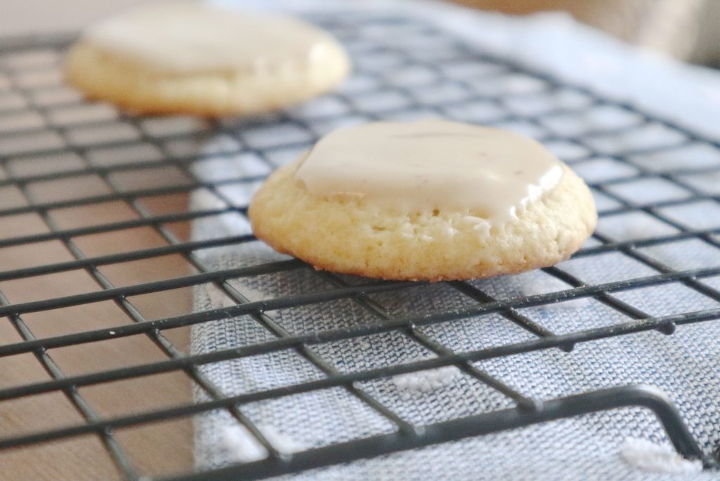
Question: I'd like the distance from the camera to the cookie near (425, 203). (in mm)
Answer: About 248 mm

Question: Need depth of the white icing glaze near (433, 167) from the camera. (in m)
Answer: About 0.253 m

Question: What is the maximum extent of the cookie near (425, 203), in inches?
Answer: About 2.7 in

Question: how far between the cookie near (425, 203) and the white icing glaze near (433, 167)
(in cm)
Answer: About 0.9 cm

